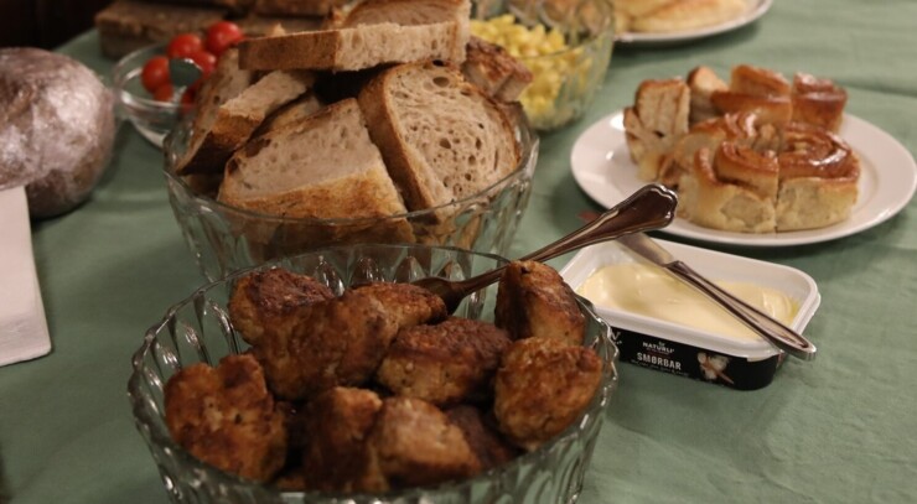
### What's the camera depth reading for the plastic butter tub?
Estimated at 31.8 inches.

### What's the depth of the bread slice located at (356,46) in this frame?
Somewhere near 34.7 inches.

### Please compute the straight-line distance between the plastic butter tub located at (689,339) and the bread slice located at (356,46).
The distance is about 9.7 inches.

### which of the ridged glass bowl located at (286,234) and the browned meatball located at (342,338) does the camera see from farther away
Farther: the ridged glass bowl

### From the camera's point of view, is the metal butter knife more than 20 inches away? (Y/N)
Y

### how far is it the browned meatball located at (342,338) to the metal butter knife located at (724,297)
Somewhere around 9.1 inches.

